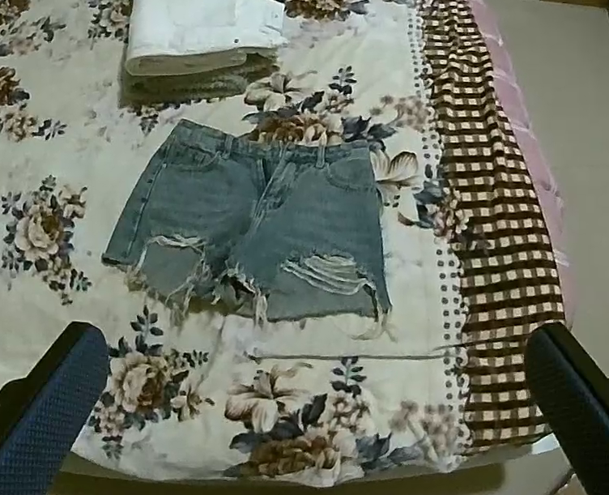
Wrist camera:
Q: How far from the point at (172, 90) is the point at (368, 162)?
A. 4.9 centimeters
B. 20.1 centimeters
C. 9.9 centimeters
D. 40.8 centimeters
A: D. 40.8 centimeters
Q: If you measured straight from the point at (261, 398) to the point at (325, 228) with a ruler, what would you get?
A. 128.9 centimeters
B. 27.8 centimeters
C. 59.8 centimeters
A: B. 27.8 centimeters
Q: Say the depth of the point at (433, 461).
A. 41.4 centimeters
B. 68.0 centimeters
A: B. 68.0 centimeters
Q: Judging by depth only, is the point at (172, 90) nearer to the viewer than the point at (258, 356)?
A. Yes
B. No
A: B. No
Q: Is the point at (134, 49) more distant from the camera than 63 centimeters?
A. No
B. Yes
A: B. Yes
